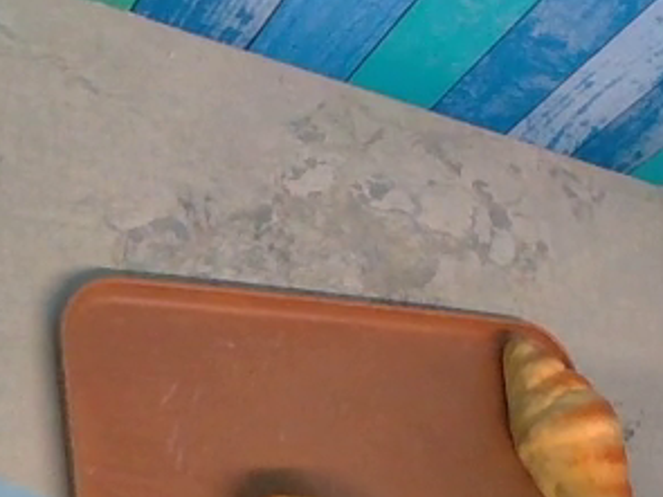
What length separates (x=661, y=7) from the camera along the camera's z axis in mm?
727

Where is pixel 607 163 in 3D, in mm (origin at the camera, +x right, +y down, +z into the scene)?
(279, -87, 906)

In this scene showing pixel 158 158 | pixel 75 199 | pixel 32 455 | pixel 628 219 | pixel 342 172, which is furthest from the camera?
pixel 628 219

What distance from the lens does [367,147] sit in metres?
0.649

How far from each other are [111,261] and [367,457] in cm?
17.5

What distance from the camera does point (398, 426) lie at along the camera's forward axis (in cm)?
51.2

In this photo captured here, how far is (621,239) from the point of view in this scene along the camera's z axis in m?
0.811

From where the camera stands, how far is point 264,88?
61.3 centimetres

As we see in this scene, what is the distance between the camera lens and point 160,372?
0.434 metres

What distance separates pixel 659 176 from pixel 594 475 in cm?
50.2

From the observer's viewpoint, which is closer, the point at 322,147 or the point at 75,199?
the point at 75,199

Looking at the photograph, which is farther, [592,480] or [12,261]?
[592,480]

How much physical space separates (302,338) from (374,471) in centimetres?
8.4

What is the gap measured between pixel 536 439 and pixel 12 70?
379 millimetres

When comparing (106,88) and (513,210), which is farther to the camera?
(513,210)

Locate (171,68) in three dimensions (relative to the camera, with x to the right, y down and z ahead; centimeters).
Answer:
(-10.4, -11.7, 56.5)

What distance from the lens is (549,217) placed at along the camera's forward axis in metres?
0.753

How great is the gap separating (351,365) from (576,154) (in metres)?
0.460

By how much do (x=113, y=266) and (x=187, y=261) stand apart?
0.153 ft

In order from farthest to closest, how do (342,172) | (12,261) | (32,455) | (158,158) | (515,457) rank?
(342,172) > (515,457) > (158,158) > (12,261) > (32,455)

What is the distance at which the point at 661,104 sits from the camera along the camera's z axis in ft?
2.765

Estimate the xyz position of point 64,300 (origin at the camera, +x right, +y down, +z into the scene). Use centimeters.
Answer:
(-13.2, 2.5, 42.6)

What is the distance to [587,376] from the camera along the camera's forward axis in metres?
0.661
